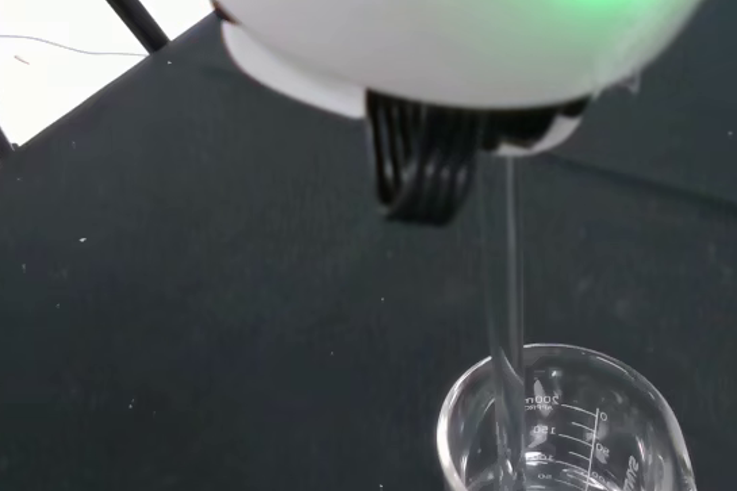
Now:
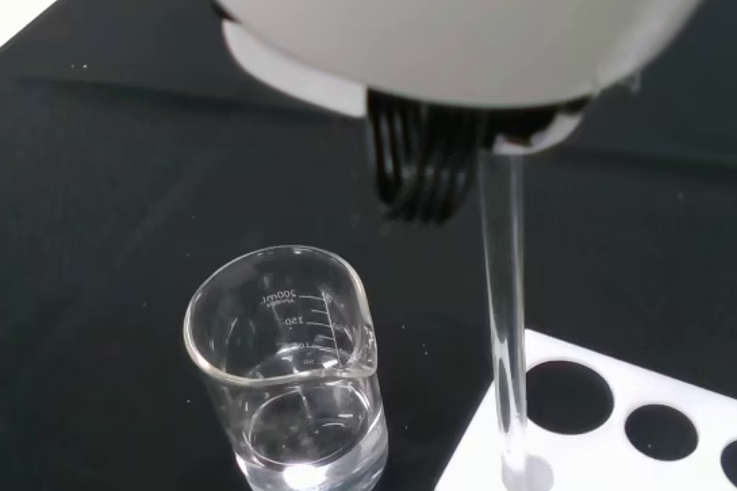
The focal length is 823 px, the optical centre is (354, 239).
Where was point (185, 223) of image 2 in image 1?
[379, 262]
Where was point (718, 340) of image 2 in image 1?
out of view
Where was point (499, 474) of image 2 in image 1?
out of view
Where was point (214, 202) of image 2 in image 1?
[412, 241]
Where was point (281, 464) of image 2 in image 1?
out of view
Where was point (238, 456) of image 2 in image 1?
out of view
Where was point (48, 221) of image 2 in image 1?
[227, 236]
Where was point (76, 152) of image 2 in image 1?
[260, 160]
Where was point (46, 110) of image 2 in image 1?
[230, 108]
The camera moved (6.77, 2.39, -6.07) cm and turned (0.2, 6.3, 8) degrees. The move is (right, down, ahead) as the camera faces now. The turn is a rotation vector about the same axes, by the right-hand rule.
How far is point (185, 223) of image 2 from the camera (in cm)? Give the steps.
In image 1: (379, 262)
Lens distortion: small
Without the rotation = (379, 262) rotated by (-0.2, -6.3, -8) degrees = (292, 268)
Disparity in x = 292 − 185 = 107 px
Pixels from centre = 292 − 354 = -62 px
Depth = (focal length × move right − pixels from centre × move ahead) / disparity = (823 × 6.77 − (-62) × (-6.07)) / 107 = (5571.71 − 376.34) / 107 = 5195.37 / 107 = 48.6 cm
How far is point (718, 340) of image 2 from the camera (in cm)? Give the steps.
In image 1: out of view, so can't triangulate
Depth by eye ≈ 38.4 cm
